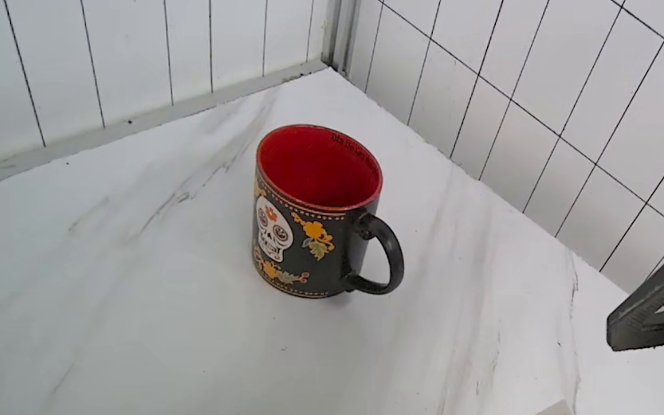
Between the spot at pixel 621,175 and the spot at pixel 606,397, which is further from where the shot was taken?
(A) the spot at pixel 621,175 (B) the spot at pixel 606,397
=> A
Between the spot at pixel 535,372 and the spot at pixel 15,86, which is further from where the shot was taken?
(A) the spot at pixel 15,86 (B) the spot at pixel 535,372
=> A
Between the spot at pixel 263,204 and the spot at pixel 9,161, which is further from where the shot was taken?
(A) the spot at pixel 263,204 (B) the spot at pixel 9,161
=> B
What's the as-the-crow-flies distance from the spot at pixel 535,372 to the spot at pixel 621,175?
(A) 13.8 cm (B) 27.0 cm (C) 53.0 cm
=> B
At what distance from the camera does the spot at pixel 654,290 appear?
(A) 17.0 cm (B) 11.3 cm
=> A
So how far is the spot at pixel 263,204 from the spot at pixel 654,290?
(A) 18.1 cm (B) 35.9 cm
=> B
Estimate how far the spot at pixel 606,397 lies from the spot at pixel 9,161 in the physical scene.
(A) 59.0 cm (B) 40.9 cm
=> A
